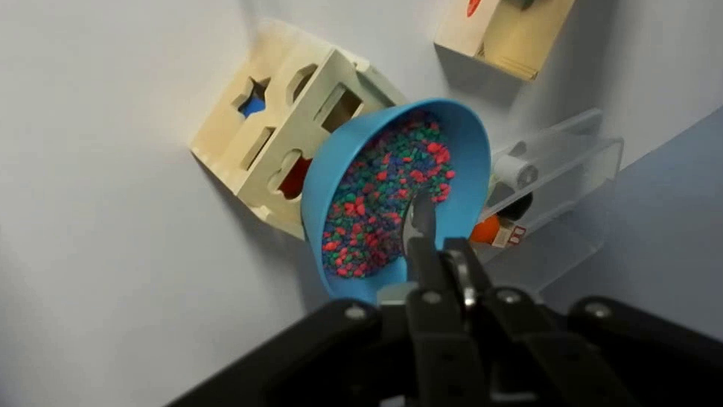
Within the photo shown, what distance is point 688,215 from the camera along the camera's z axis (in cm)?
97.3

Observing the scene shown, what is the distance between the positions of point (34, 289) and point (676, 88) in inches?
43.52

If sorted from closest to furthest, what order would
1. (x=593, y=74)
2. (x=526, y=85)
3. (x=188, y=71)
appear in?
(x=188, y=71)
(x=526, y=85)
(x=593, y=74)

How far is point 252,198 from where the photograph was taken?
0.397 metres

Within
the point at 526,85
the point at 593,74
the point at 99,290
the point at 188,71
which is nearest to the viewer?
the point at 188,71

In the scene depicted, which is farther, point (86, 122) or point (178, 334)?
point (178, 334)

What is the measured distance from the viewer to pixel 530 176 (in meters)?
0.742

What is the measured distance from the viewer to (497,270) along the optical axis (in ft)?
2.702

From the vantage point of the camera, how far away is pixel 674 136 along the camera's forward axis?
3.830 feet

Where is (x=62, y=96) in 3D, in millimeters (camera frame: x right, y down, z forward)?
(-224, -80, 403)

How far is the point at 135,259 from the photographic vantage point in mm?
504

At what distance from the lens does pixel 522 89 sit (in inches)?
29.94

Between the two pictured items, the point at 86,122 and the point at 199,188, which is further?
the point at 199,188

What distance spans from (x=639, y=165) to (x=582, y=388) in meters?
1.136

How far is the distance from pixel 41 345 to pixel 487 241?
552 millimetres

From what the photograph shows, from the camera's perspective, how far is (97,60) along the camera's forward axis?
407 mm

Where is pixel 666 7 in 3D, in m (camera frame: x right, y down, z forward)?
(0.488, -0.314, 0.897)

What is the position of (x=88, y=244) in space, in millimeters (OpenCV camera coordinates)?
(-237, 35, 468)

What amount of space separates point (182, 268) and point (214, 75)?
196mm

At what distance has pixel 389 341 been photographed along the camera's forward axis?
0.397ft

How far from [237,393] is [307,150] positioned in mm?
323

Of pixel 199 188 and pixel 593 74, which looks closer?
pixel 199 188

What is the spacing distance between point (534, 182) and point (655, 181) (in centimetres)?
45.5
